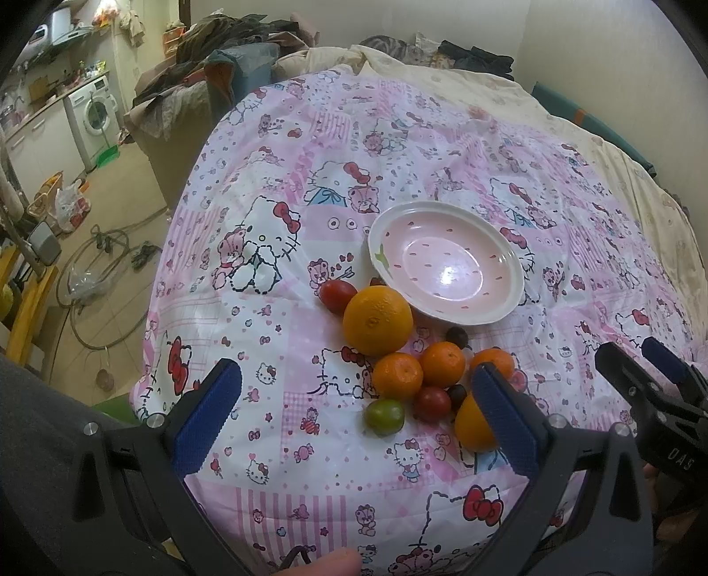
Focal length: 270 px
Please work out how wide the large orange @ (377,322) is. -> The large orange @ (377,322): about 0.060 m.
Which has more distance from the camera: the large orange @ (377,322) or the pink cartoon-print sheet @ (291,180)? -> The farther one is the pink cartoon-print sheet.
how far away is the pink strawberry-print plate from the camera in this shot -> Approximately 0.341 m.
